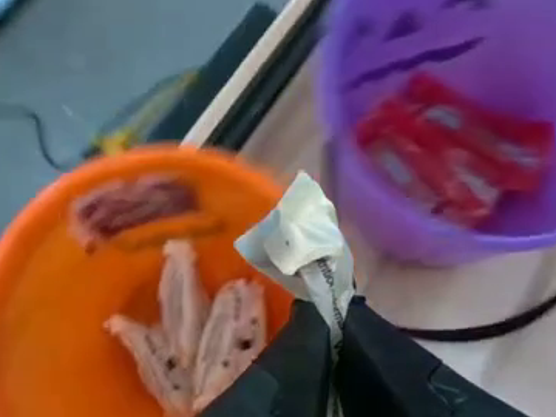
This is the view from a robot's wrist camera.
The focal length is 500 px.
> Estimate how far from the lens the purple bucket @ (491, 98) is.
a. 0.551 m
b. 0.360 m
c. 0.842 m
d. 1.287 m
b.
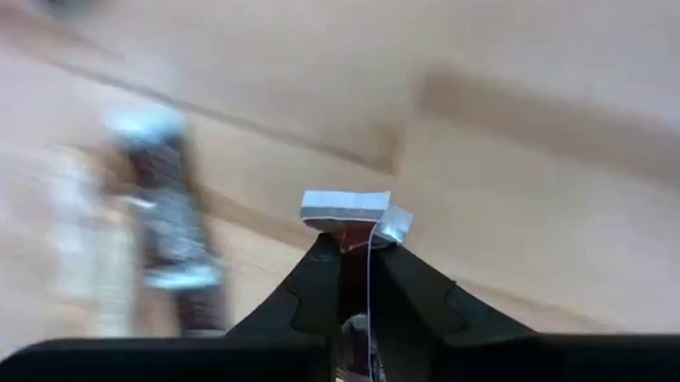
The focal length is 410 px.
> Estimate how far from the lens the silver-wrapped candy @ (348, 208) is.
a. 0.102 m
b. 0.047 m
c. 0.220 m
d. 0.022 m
a.
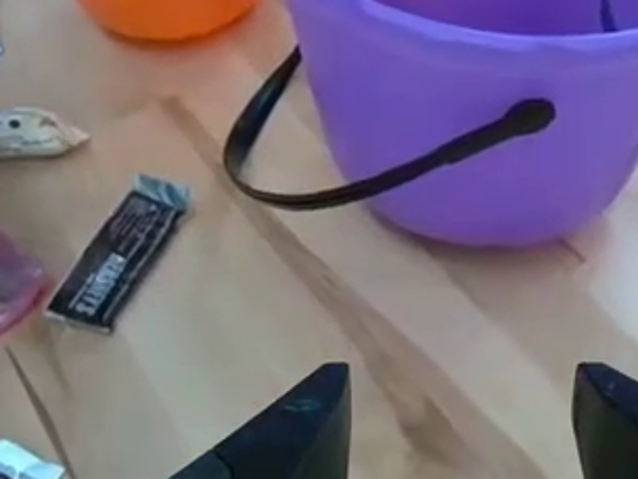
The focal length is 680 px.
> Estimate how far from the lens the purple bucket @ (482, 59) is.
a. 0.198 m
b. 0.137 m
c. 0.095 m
a.
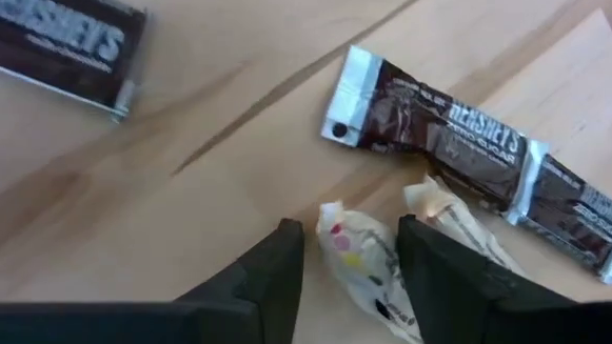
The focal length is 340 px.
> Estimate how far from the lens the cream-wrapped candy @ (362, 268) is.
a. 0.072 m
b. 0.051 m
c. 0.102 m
c.
